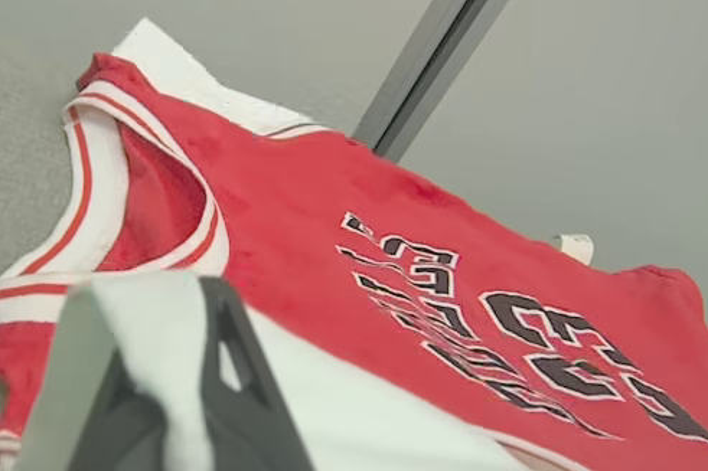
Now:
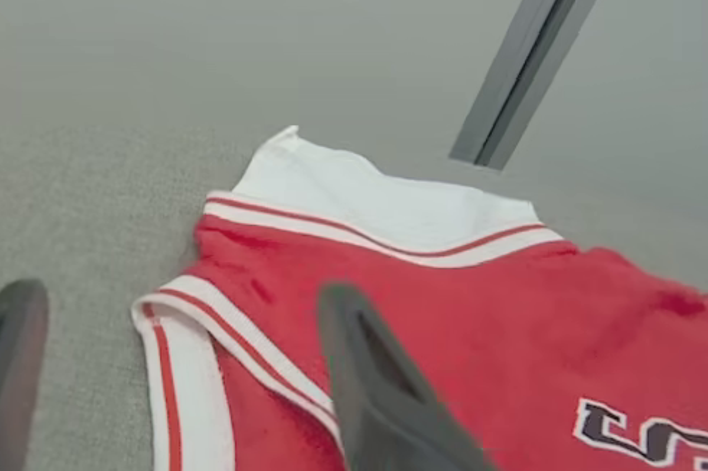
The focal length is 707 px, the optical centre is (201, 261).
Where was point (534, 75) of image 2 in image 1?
[423, 96]
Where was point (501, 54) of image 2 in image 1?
[395, 71]
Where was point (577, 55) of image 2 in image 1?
[464, 83]
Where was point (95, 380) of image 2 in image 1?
out of view
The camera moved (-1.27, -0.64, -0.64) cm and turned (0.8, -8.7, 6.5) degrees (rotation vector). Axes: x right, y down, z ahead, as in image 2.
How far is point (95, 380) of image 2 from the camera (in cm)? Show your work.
In image 1: out of view, so can't triangulate
Depth by eye: about 22.3 cm
